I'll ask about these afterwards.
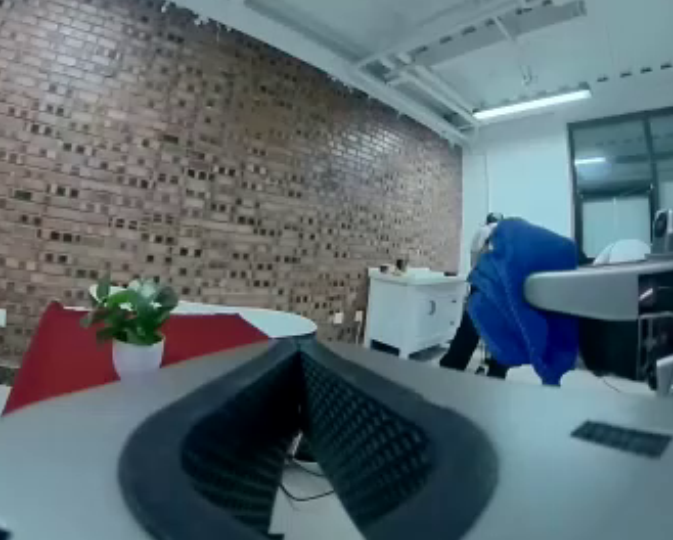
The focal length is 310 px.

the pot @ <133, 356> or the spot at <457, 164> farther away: The spot at <457, 164>
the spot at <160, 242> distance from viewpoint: 1.86 metres
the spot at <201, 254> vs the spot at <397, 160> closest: The spot at <201, 254>
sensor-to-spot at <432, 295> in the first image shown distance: 3.16 metres
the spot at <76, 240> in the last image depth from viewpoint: 1.51 metres
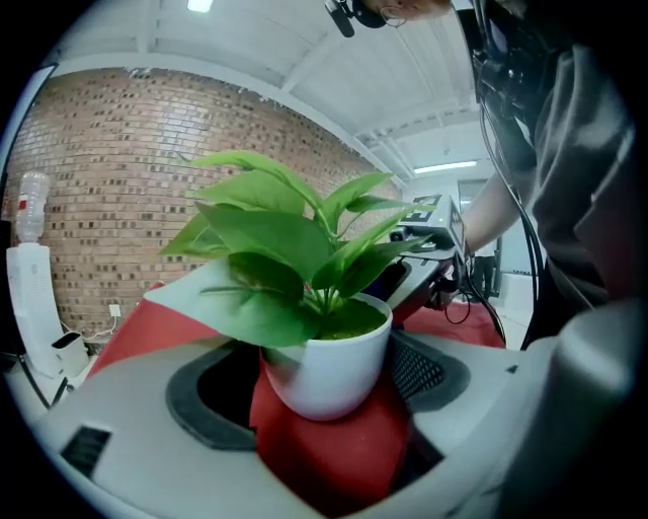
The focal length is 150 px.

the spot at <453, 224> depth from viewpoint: 0.17 metres
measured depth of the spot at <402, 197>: 4.11 metres
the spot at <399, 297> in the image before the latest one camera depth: 3.08 metres
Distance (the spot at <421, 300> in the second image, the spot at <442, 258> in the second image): 0.06 metres
